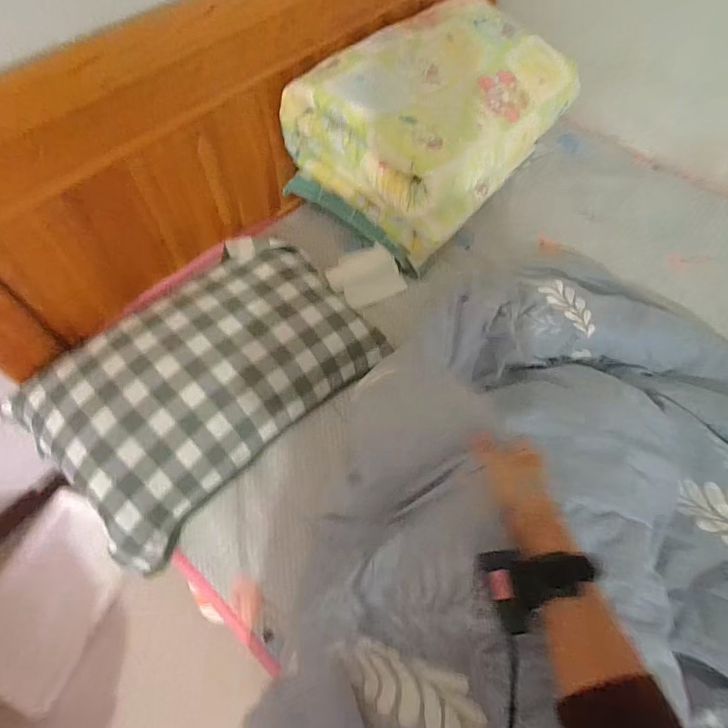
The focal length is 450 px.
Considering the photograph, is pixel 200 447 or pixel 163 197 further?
pixel 163 197

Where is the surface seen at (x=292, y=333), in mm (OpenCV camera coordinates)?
(-150, -64, 931)

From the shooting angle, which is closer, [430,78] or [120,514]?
[120,514]

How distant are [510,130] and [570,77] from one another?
0.282m

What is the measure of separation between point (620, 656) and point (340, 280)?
0.915 m

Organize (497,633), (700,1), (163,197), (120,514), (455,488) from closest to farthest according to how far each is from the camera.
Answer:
(497,633) → (455,488) → (120,514) → (163,197) → (700,1)

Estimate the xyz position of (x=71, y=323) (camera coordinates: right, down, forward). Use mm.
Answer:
(-635, -89, 944)

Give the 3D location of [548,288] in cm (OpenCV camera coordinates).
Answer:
(40.7, -16.9, 101.8)

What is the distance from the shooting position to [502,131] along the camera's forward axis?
1121 millimetres

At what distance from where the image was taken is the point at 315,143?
1068 mm

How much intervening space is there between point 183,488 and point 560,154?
4.887 feet

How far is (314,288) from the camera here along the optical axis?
1000mm

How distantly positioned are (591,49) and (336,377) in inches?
70.07

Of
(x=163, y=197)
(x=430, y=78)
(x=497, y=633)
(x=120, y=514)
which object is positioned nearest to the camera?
(x=497, y=633)

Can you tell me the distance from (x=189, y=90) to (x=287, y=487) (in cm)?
83.4

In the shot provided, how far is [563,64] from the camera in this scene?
1.238 m

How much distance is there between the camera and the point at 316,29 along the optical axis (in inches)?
44.44

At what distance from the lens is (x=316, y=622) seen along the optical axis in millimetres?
620

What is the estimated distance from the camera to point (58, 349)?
3.092 ft

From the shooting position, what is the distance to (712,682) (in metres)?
0.730

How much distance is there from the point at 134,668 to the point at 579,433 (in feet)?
4.160

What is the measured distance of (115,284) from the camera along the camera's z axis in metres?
0.975

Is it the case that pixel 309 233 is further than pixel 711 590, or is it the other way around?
pixel 309 233
